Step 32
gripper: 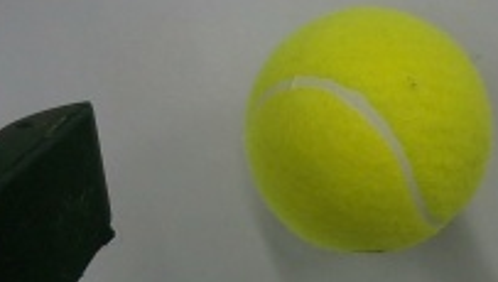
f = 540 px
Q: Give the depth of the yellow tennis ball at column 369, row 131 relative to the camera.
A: 0.116 m
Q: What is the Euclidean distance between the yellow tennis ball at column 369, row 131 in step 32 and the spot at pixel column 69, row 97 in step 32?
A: 0.134 m
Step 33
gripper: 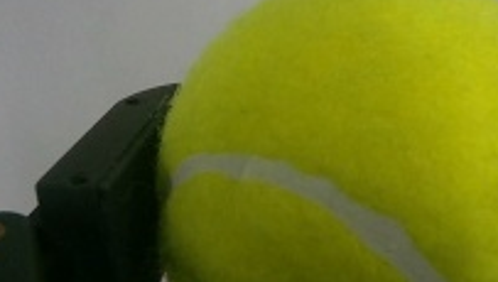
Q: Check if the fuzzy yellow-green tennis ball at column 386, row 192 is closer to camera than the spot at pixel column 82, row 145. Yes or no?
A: yes
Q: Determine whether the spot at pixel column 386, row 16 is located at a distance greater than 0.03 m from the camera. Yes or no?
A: yes
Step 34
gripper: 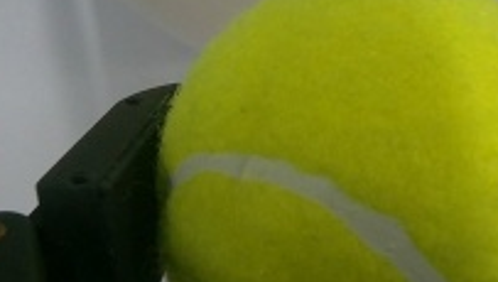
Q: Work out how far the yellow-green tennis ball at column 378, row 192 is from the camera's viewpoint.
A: 0.062 m
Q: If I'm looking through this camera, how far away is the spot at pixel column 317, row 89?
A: 0.068 m
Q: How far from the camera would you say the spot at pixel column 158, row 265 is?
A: 0.090 m
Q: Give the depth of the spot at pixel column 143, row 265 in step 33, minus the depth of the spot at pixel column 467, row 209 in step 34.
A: 0.026 m
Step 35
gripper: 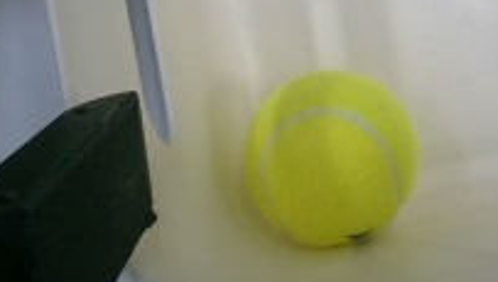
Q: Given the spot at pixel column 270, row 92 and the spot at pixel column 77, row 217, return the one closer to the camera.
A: the spot at pixel column 77, row 217
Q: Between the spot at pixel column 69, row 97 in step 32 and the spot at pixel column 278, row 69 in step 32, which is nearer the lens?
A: the spot at pixel column 278, row 69 in step 32
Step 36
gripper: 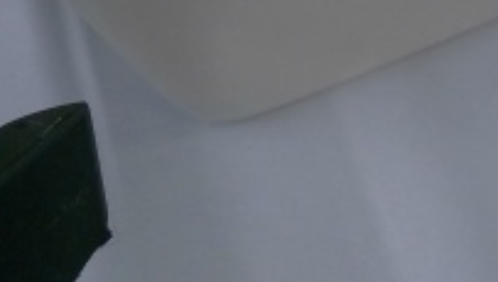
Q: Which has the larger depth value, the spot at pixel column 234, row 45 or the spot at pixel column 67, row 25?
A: the spot at pixel column 67, row 25
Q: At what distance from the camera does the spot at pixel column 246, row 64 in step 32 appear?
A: 0.198 m
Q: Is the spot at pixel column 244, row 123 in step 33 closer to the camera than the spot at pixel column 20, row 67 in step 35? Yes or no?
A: yes
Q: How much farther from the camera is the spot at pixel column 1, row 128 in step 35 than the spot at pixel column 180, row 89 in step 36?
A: 0.069 m
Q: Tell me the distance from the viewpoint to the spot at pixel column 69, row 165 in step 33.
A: 0.080 m
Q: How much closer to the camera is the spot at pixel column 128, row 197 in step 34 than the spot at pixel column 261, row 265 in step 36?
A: 0.151 m
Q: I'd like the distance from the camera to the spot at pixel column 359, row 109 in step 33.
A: 0.065 m
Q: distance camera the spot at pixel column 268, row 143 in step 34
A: 0.068 m
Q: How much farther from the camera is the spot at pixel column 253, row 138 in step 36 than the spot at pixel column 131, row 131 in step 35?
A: 0.151 m
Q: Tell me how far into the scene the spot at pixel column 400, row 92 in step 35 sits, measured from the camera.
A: 0.238 m
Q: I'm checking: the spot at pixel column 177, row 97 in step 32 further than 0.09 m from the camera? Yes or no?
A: yes
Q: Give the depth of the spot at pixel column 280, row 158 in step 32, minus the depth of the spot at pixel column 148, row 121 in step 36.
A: -0.131 m
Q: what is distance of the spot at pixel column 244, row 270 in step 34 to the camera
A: 0.069 m
